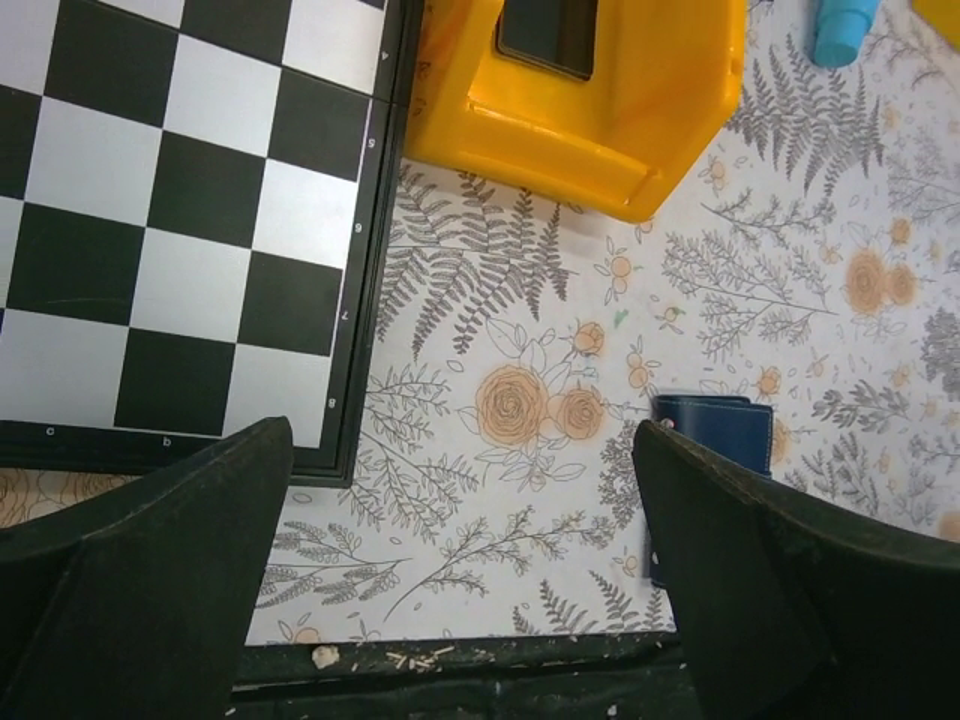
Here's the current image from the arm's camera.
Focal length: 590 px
1. Please check if the fingers are aligned to the yellow bin at (657, 66) within 4.8 cm. (Y/N)
N
2. How far left/right must the TCP travel to sit in line with the wallet? Reply in plain English.
Laterally, the wallet lies away from the gripper tips by 14.9 cm to the right.
